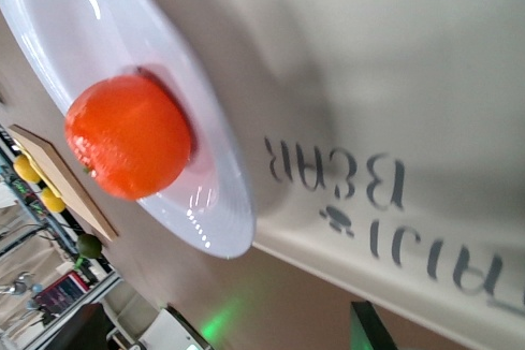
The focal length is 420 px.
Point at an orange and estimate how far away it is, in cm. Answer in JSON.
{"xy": [128, 136], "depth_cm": 22.7}
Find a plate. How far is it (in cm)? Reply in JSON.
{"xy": [52, 16], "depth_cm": 25.7}
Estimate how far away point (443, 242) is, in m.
0.161
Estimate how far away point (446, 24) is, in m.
0.109
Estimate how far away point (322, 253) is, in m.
0.238
